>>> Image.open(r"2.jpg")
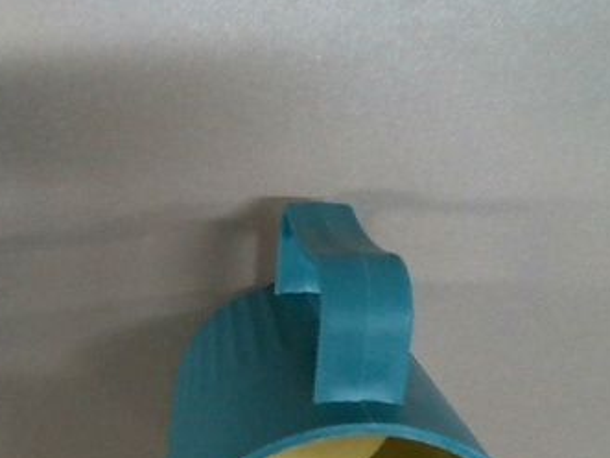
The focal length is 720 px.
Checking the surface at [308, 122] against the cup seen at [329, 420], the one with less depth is the cup seen at [329, 420].
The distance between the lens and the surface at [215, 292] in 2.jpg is 21.4 cm.
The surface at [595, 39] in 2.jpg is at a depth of 20.8 cm.
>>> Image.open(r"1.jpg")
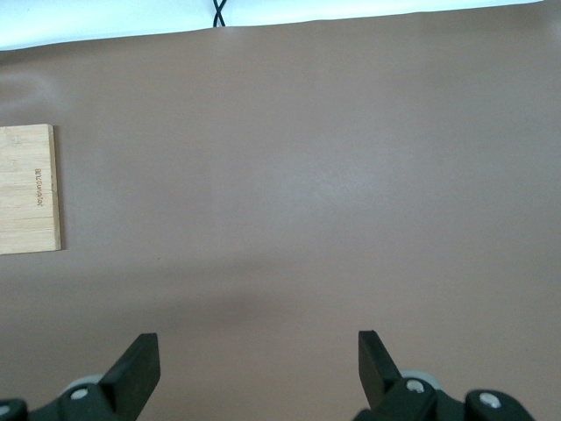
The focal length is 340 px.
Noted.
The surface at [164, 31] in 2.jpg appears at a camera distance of 19.4 cm.
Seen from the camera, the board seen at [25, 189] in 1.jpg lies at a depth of 62.5 cm.
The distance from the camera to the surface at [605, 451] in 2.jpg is 24.3 cm.
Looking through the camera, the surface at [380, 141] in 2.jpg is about 20.8 cm away.
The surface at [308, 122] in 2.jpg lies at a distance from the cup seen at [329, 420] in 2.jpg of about 10.1 cm.
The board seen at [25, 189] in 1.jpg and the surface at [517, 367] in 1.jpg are 98.3 cm apart.
